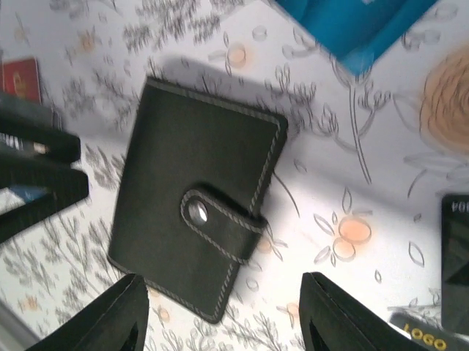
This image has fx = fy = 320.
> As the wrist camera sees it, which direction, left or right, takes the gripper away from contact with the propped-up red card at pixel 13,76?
right
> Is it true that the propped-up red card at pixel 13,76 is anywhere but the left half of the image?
no
